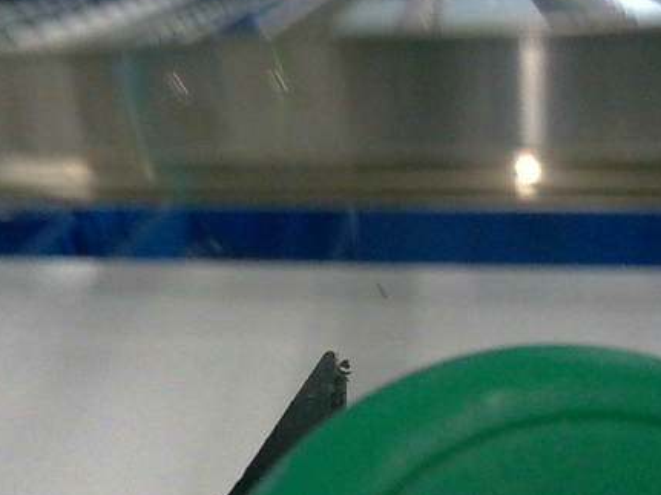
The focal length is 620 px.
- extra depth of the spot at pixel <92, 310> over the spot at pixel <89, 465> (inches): 3.7
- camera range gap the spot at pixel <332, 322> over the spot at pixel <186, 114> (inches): 2.1
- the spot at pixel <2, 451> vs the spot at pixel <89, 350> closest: spot at pixel <2, 451>
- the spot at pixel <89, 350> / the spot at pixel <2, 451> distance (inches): 2.9
